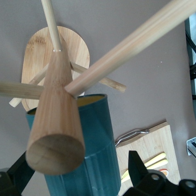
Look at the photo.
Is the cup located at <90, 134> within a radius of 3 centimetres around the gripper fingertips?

Nope.

